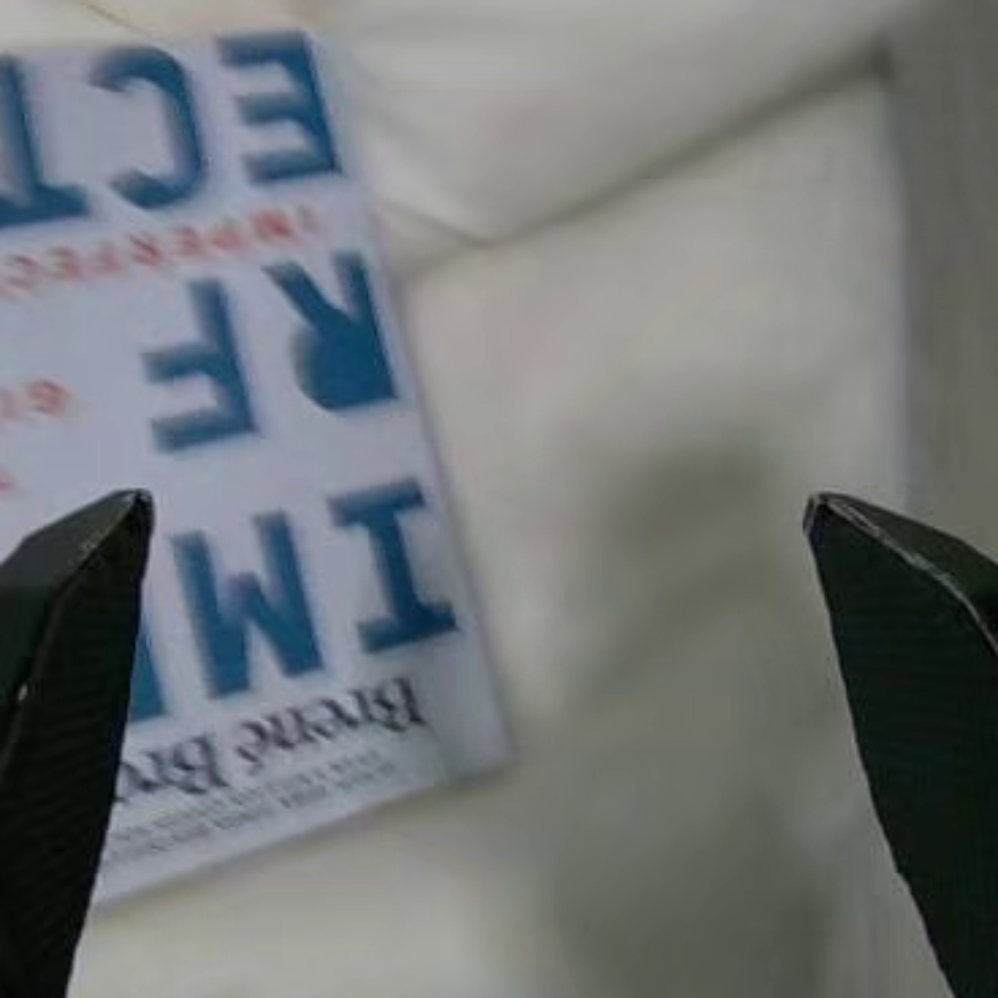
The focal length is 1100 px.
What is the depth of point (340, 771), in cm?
24.7
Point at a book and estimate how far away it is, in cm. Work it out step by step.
Location: (80, 272)
Endpoints: (29, 53), (214, 862)
Size in the image = √((214 - 29)² + (862 - 53)²) = 830 px
Physical size ≈ 20.4 cm
Distance = focal length · physical size / size in the image = 1100 · 20.4 / 830 = 27.0 cm
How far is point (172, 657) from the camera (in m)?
0.246
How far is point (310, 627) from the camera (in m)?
0.253
